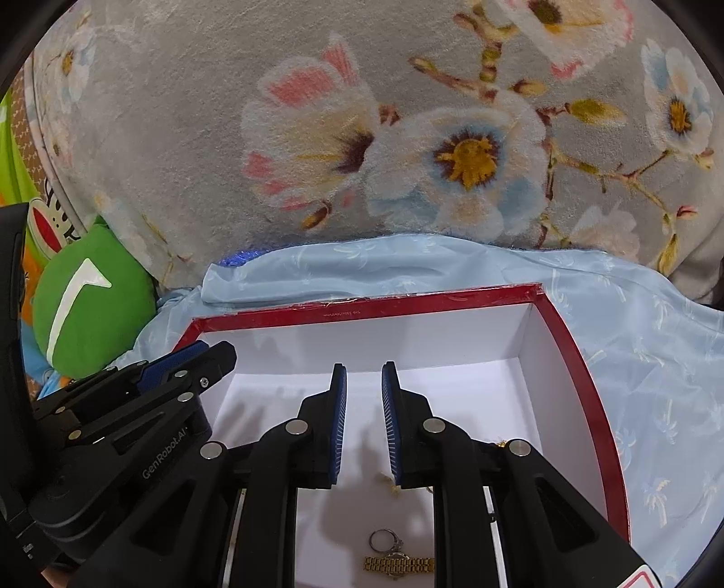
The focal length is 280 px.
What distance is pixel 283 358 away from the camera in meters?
0.267

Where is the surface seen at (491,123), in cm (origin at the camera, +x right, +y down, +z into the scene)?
(12.3, -17.4, 20.9)

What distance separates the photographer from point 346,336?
0.238 meters

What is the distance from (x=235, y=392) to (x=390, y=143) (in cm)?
31.3

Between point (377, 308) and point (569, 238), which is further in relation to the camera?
point (569, 238)

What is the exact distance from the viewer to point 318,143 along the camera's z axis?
257 millimetres

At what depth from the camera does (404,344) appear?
0.239 meters

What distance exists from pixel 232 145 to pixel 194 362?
265 mm

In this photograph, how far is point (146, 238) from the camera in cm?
37.9

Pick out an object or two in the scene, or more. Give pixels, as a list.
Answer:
- gold watch (398, 566)
- blue cloth (656, 362)
- silver ring (385, 539)

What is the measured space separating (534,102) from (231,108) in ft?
1.014

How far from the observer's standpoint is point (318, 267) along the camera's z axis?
342 millimetres

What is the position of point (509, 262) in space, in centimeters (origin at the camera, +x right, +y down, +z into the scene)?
(15.6, -4.5, 26.9)

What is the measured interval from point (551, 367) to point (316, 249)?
28.6 centimetres

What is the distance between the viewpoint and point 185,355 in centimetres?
14.1

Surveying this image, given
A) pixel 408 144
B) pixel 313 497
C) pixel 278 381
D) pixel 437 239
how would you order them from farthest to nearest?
pixel 437 239 > pixel 278 381 > pixel 408 144 > pixel 313 497

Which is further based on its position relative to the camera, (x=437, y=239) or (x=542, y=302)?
(x=437, y=239)

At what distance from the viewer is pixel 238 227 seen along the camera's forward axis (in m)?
0.365
